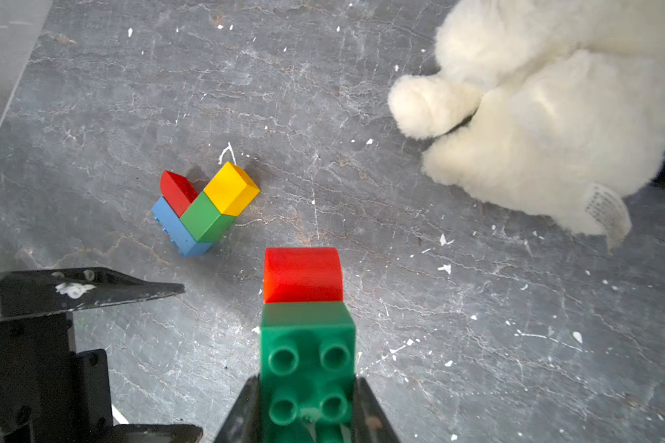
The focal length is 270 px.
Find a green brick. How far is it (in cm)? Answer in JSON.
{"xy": [202, 218], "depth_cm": 26.8}
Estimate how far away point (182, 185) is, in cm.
28.8
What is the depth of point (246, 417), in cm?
7.0
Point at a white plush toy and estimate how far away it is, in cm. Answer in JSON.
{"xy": [572, 78], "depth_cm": 12.2}
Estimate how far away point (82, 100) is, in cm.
35.1
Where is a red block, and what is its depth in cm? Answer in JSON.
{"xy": [178, 190], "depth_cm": 27.6}
